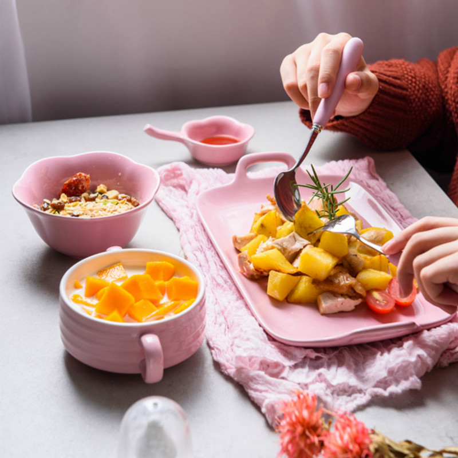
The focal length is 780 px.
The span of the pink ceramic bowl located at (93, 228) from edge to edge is 0.132 metres.
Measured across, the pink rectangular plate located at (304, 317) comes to 0.217 metres.
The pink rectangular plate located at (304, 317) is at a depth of 0.711 metres.
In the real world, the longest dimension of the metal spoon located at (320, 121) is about 0.202 metres.
